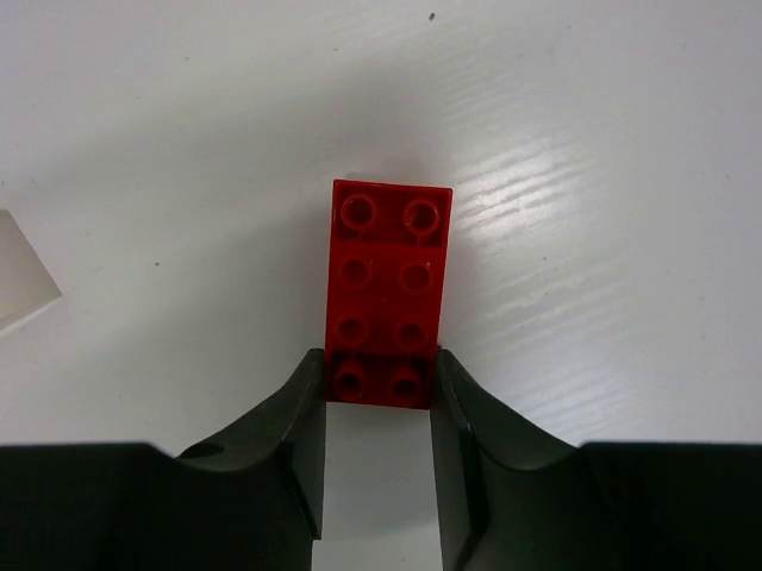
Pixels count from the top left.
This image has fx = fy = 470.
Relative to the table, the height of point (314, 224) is zero millimetres.
